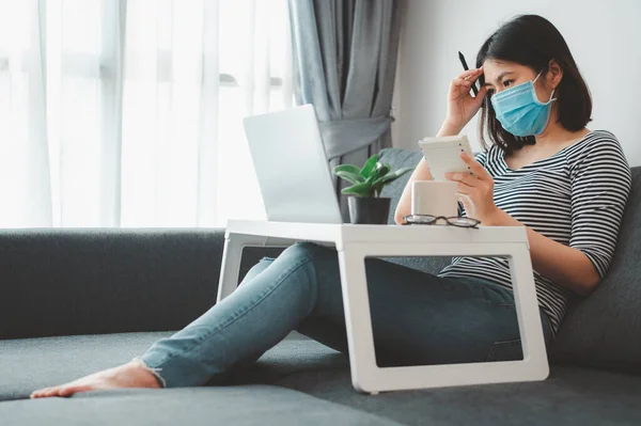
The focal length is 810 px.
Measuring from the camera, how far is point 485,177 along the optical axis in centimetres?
138

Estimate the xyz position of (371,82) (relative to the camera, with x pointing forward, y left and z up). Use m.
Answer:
(2.90, -0.18, 0.47)

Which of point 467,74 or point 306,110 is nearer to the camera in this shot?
point 306,110

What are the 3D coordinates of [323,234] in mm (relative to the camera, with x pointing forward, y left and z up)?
(1238, -4, -33)

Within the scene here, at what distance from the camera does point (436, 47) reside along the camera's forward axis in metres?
2.82

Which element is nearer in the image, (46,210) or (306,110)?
(306,110)

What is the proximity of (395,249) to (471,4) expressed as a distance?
1.61 meters

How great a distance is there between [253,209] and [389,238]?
163cm

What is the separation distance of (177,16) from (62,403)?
1.80m

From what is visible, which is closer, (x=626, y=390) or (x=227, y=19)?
(x=626, y=390)

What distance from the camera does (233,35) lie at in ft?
9.09

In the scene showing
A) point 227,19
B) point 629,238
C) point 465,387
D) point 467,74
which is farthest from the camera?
point 227,19

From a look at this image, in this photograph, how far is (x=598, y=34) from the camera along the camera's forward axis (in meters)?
2.06

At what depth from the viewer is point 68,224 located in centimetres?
251

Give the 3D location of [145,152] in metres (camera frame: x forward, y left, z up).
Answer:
(2.62, 0.57, 0.20)

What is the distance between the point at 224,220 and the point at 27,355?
1230mm

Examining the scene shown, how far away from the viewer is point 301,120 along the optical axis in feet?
4.47

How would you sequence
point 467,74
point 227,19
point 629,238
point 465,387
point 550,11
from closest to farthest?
point 465,387 → point 629,238 → point 467,74 → point 550,11 → point 227,19

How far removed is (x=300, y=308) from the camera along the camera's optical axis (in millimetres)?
1360

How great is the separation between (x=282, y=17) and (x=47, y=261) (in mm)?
1343

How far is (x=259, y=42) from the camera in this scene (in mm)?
2820

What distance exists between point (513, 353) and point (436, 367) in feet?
0.73

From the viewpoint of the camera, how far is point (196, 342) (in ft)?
4.14
